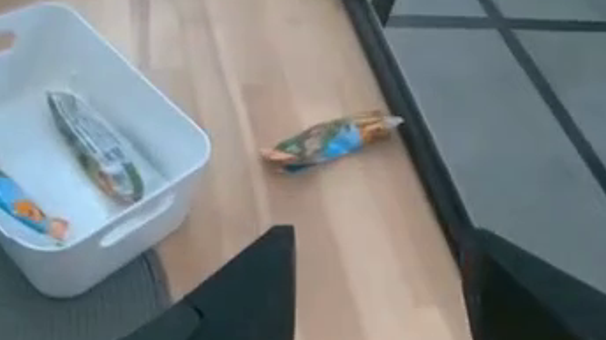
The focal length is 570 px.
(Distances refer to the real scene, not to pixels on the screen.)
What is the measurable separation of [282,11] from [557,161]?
1.56 metres

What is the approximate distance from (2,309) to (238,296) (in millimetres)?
367

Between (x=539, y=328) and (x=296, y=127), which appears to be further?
(x=296, y=127)

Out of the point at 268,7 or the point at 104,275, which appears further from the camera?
the point at 268,7

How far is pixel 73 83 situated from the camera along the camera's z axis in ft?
1.60

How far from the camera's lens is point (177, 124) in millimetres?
416

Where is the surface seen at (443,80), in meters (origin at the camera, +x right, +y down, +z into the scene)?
(0.506, -0.324, 2.032)

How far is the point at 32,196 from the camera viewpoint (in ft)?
1.39

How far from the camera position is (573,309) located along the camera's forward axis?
0.233 ft

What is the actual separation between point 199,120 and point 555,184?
1.61 meters

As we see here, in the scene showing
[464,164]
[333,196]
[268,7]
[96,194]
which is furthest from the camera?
[464,164]

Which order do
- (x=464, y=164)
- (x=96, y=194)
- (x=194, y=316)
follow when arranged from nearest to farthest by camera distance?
1. (x=194, y=316)
2. (x=96, y=194)
3. (x=464, y=164)

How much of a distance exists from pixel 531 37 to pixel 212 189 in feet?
7.22

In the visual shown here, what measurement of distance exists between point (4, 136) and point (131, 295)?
16.9 centimetres

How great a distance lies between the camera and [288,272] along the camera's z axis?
94 millimetres

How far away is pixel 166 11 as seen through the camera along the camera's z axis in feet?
1.96

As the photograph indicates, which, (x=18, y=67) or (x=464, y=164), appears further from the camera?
(x=464, y=164)

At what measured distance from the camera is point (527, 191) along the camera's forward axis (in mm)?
1785

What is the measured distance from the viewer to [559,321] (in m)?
0.07

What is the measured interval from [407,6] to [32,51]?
1994 millimetres

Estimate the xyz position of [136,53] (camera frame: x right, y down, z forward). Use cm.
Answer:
(-15.9, -11.2, 55.2)

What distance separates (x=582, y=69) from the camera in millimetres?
2278

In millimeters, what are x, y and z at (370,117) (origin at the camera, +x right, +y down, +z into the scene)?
(66, -51, 548)
